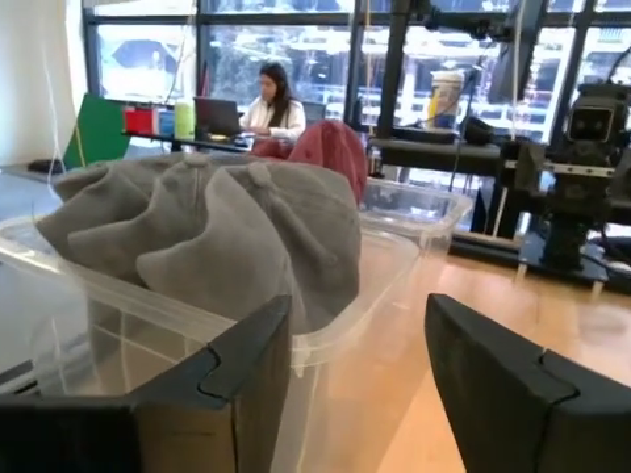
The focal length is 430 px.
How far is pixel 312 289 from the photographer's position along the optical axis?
0.251 metres

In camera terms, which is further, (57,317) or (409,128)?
(409,128)

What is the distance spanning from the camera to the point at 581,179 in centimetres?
53.1

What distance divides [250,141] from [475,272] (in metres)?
1.881

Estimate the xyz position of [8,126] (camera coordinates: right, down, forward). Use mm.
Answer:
(-2931, -1047, 4011)

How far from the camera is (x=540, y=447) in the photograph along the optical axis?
0.197ft

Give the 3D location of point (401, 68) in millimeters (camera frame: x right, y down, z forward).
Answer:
(218, -426, 1084)

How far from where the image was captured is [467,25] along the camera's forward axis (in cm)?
113.5

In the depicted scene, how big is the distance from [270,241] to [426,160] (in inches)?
37.64

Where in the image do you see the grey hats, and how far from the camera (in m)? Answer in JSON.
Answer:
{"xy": [204, 237], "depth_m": 0.188}

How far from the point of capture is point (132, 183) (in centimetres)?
25.6

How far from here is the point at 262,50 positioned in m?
3.632

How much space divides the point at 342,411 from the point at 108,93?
4.782 meters

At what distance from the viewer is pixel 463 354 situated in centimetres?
8.2

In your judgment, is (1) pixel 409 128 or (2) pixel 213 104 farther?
(2) pixel 213 104

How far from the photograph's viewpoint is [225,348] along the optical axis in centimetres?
7.4

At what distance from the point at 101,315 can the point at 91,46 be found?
16.412 feet

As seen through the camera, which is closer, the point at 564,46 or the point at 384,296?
the point at 384,296
